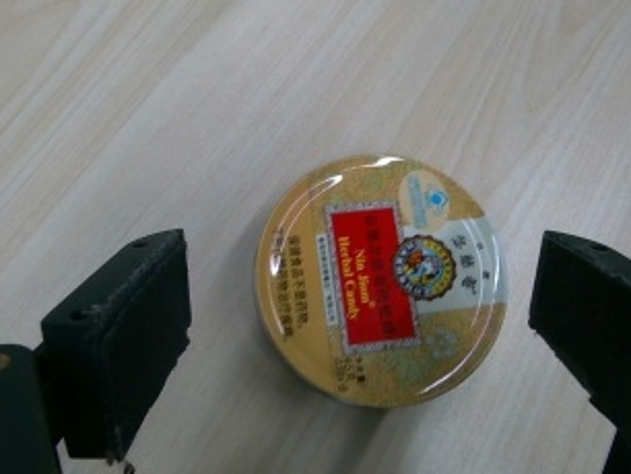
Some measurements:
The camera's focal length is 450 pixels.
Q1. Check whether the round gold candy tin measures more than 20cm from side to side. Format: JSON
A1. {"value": false}

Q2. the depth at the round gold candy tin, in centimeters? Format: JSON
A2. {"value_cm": 12.3}

